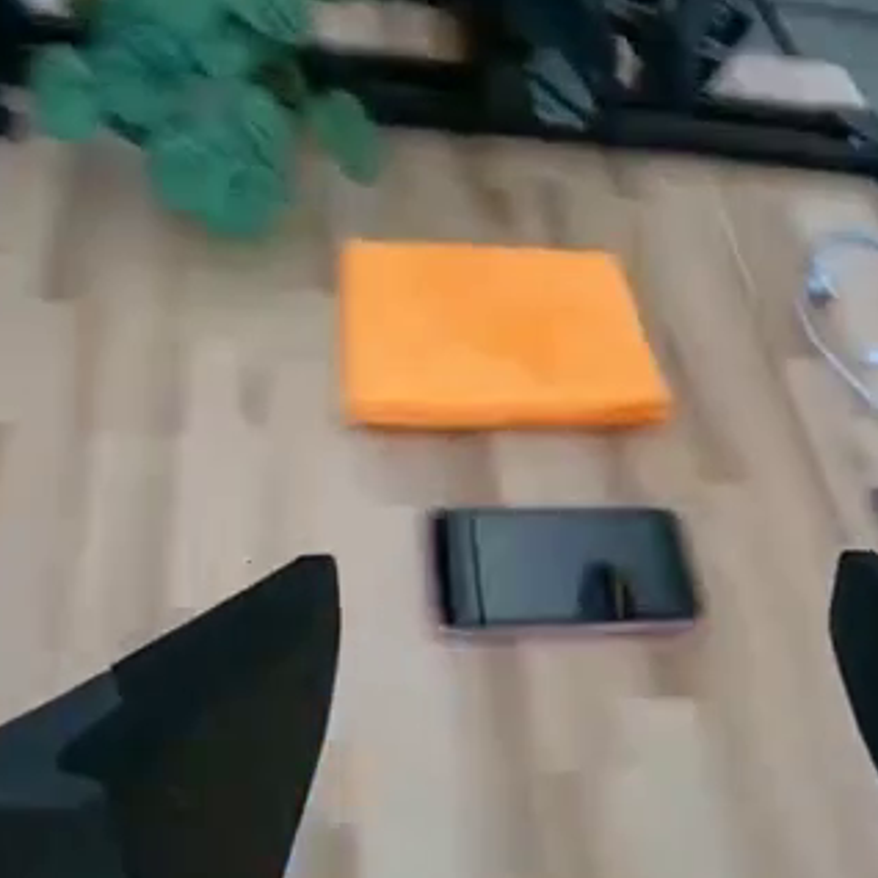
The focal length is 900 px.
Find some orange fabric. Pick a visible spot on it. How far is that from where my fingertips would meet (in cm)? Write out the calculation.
Where the fingertips would meet: pixel (598, 597), depth: about 10.9 cm
Orange fabric: pixel (495, 335), depth: about 56.9 cm
Forward = object depth - fingertip depth = 56.9 - 10.9 = 46.0 cm
Right of the fingertips: about -2.1 cm
Down from the fingertips: about -8.8 cm
Straight-line distance = sqrt(forward^2 + right^2 + down^2) = sqrt(46.0^2 + (-2.1)^2 + (-8.8)^2) = 46.9 cm
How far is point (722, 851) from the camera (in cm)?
43.4
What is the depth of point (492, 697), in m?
0.451
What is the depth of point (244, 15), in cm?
55.1
